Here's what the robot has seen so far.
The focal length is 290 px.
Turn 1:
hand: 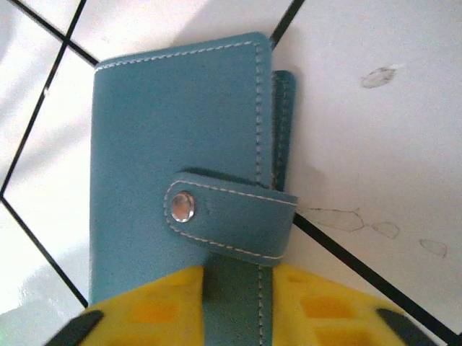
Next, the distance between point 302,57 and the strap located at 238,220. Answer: roughly 60 millimeters
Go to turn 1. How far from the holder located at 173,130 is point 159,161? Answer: roughly 11 millimeters
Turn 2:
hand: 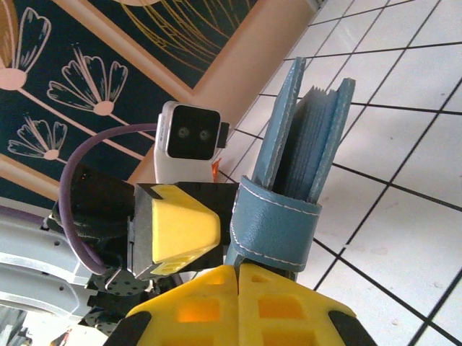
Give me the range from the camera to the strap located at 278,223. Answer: roughly 86 millimeters
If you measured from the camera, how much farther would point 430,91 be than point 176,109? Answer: roughly 130 millimeters
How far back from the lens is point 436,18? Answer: roughly 392 millimeters
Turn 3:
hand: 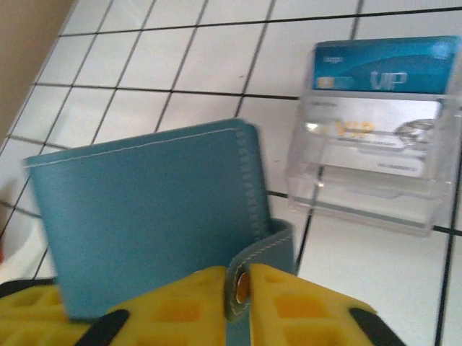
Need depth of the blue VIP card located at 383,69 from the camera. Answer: roughly 197 millimeters
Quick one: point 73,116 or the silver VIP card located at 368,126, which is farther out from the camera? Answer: point 73,116
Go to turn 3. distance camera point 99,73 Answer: roughly 426 millimeters
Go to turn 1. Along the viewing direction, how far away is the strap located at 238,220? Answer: roughly 78 millimeters
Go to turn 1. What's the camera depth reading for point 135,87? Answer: roughly 96 millimeters
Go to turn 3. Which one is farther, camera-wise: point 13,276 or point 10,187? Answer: point 10,187
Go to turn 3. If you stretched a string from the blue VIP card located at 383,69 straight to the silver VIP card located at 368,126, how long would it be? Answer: roughly 41 millimeters
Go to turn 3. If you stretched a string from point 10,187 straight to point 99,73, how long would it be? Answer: roughly 214 millimeters
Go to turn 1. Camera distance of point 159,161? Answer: roughly 92 millimeters
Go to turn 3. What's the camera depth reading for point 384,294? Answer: roughly 206 millimeters
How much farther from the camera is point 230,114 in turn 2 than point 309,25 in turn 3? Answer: 426 millimeters
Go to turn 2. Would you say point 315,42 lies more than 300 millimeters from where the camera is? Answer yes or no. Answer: yes
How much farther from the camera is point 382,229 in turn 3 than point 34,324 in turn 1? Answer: 64 millimeters
